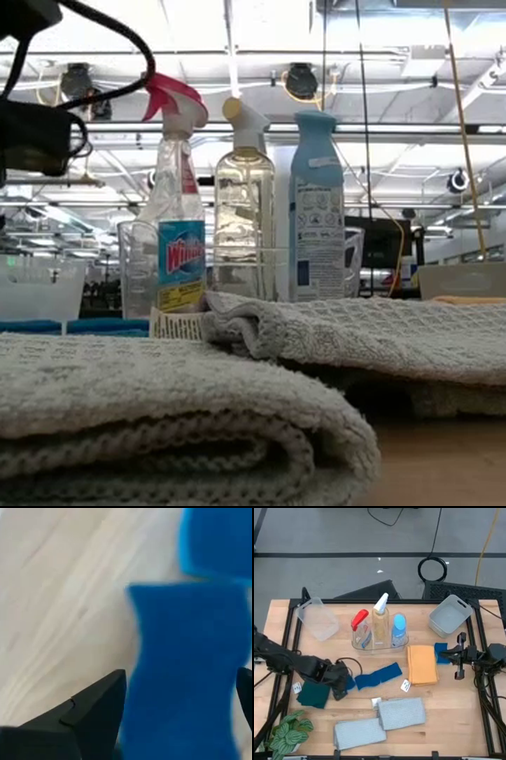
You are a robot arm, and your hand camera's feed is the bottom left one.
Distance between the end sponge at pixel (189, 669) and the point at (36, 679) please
8.8 cm
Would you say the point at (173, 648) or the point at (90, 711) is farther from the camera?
the point at (173, 648)
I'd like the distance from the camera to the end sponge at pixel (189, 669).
12.3 cm
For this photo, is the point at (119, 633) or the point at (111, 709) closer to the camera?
the point at (111, 709)
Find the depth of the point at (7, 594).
13.8 cm
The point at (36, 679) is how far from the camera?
13.9 cm
